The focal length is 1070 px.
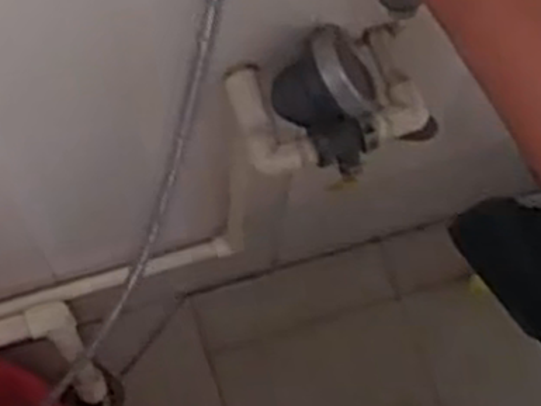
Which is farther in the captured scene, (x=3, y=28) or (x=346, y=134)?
(x=346, y=134)

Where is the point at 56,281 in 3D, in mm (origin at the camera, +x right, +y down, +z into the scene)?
(-269, 99, 1335)

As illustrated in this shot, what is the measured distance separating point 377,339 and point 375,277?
0.091 meters

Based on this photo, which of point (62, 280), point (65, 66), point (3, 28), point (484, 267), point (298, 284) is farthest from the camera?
point (298, 284)

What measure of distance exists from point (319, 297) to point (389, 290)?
0.339 ft

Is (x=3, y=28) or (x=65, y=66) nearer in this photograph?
(x=3, y=28)

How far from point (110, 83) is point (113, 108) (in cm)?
4.8

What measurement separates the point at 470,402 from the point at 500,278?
107.2 centimetres

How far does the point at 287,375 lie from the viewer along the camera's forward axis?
159.6cm

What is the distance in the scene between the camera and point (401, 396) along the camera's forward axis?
61.86 inches

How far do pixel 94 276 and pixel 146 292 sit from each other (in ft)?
0.858

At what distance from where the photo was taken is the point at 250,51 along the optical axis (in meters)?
0.919

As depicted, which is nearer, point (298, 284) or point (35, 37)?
point (35, 37)

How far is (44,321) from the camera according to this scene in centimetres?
135.2

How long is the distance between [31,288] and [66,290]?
0.046 metres

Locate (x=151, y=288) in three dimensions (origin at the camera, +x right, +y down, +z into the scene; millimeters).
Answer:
(-178, 128, 1589)

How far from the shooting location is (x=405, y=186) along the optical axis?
1.335m

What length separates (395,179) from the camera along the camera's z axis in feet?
4.395

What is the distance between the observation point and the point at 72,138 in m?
0.969

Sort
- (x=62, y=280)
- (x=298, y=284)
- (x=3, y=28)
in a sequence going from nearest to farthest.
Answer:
1. (x=3, y=28)
2. (x=62, y=280)
3. (x=298, y=284)

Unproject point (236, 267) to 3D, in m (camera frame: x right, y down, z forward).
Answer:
(-0.051, 0.096, 1.590)

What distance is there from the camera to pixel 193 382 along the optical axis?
1.597m

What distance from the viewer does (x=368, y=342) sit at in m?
1.582
